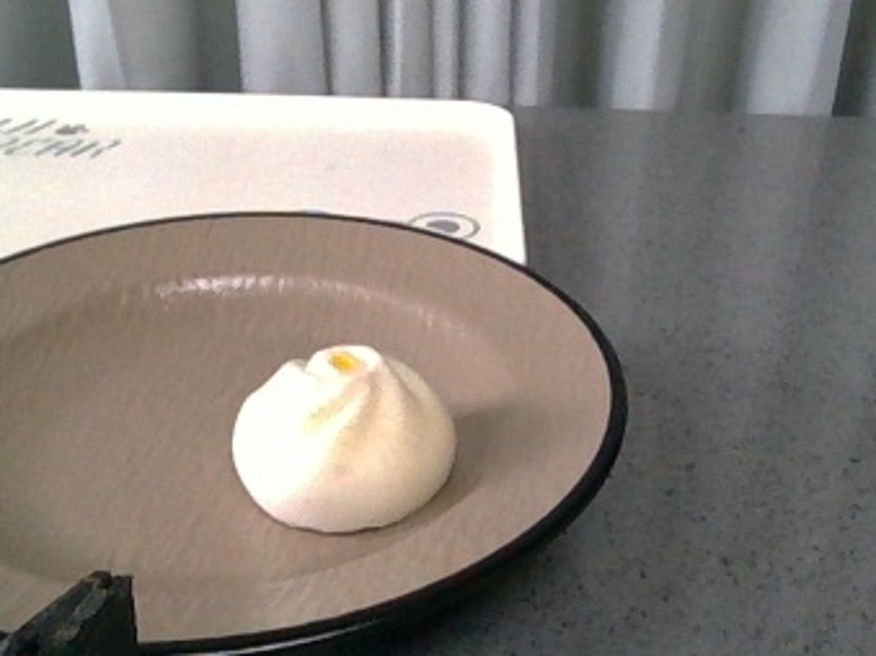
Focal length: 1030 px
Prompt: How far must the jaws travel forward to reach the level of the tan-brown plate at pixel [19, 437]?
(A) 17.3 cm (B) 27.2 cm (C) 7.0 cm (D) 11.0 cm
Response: A

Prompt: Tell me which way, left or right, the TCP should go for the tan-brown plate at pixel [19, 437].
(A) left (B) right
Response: A

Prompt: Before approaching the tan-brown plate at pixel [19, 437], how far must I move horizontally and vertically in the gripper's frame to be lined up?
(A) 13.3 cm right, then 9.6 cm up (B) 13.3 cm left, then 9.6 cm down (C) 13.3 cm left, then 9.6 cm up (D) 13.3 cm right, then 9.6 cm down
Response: B

